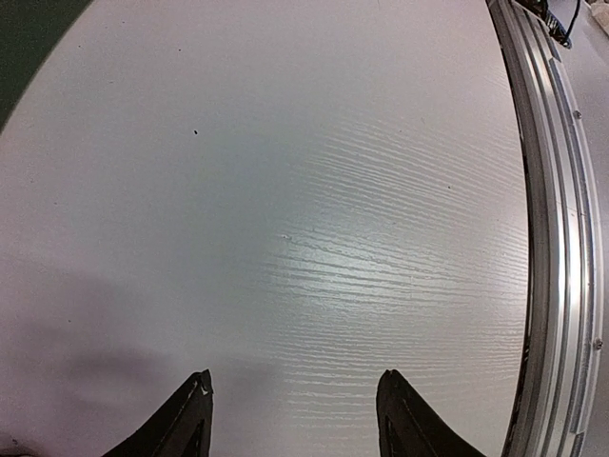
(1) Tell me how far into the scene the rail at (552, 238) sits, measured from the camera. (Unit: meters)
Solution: 0.213m
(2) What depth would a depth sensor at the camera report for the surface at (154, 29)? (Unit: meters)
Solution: 0.186m
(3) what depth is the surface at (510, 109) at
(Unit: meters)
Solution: 0.243m
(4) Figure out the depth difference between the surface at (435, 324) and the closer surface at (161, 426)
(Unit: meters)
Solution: 0.119m
